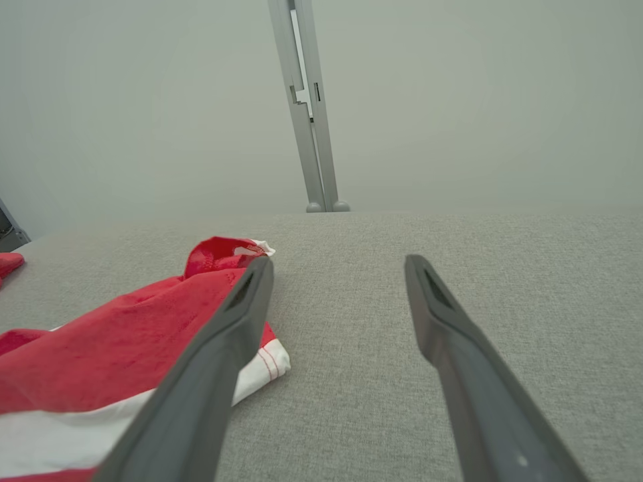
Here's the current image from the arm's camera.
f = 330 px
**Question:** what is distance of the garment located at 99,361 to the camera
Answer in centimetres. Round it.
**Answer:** 18 centimetres

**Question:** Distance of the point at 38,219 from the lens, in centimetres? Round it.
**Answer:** 101 centimetres

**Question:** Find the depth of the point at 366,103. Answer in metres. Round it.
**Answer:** 0.66 metres

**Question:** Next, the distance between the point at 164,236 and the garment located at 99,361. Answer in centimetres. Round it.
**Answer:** 30 centimetres

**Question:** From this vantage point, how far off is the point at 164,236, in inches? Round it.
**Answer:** 18 inches

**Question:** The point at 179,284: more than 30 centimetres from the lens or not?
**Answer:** No

